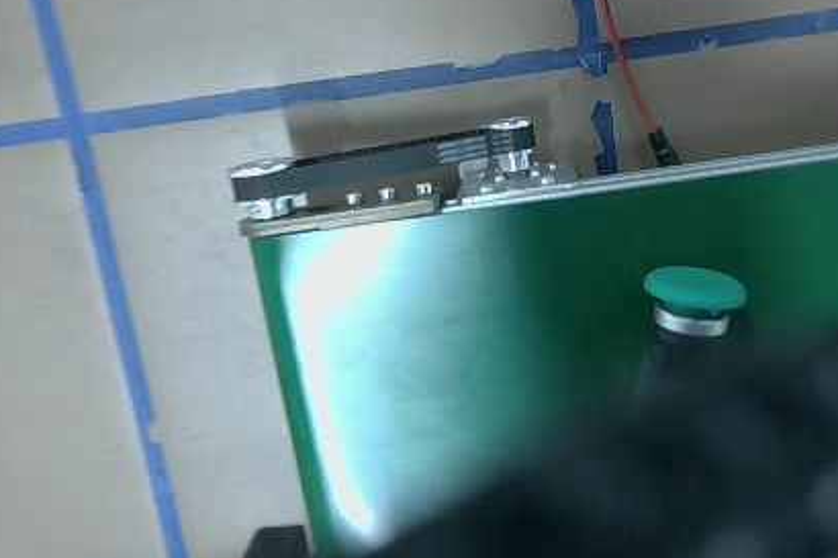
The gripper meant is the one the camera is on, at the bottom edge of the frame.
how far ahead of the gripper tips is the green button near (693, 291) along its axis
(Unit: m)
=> 0.216 meters forward.
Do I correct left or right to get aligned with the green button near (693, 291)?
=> Right, no doubt.
